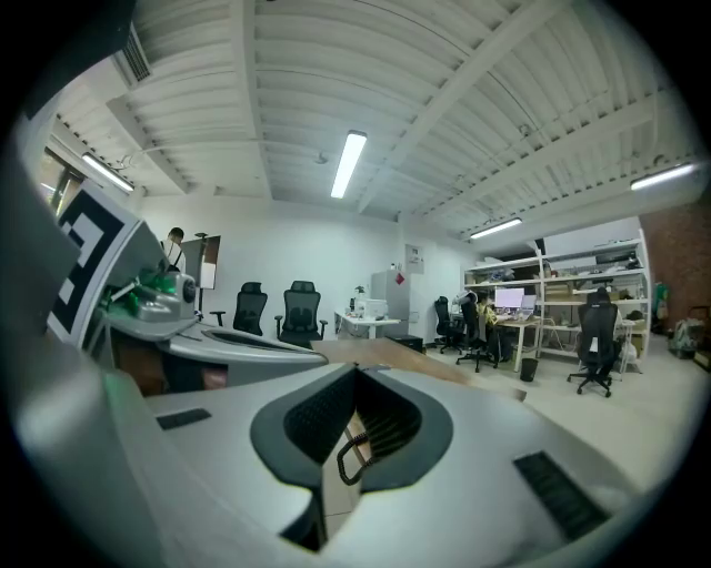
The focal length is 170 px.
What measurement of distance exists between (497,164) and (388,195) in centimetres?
172.3

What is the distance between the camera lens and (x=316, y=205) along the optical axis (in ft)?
9.136

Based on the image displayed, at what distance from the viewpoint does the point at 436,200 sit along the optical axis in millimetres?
2645

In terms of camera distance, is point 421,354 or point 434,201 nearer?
point 421,354

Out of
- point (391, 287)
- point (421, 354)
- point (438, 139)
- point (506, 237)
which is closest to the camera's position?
point (421, 354)

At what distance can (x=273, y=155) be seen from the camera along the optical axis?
5.784 feet

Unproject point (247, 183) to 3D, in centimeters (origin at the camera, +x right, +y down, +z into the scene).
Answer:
(-186.0, -163.1, 227.6)

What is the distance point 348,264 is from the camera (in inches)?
111.92

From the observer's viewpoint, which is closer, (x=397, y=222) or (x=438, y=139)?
(x=438, y=139)

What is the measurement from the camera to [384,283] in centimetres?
251.8

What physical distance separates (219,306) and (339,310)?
193.1 centimetres

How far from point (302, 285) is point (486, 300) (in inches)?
105.89

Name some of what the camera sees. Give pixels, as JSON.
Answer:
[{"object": "cord", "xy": [340, 464]}]

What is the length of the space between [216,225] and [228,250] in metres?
0.515

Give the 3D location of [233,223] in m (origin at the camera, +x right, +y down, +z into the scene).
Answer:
(-2.048, -0.941, 2.313)

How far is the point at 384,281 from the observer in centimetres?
252.3

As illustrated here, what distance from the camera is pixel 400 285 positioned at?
256.6 cm

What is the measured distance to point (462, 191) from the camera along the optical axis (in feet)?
7.392
